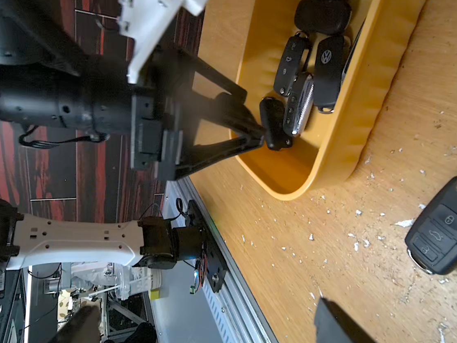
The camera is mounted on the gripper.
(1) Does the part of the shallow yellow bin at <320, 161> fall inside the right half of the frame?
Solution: yes
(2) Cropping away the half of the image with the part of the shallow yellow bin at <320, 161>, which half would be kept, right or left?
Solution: left
